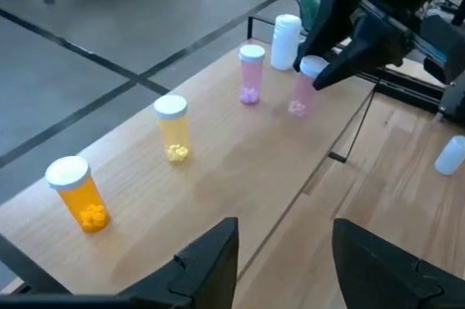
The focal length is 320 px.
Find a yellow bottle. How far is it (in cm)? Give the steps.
Location: (67, 175)
Endpoints: (65, 203), (94, 184)
Size in pixels = sqrt((94 - 65)^2 + (203 - 184)^2) = 35 px
Actual size ≈ 2.3 cm
Depth = focal length * actual size / size in pixels = 320 * 2.3 / 35 = 21.0 cm
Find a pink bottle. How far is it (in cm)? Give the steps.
Location: (252, 51)
Endpoints: (252, 44), (252, 104)
Size in pixels = 104 - 44 = 60 px
Actual size ≈ 6.2 cm
Depth = focal length * actual size / size in pixels = 320 * 6.2 / 60 = 33.1 cm
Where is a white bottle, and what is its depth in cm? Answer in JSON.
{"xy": [287, 28], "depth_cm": 38.8}
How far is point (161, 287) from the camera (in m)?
0.060
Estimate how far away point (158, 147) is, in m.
0.314
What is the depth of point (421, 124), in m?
0.607
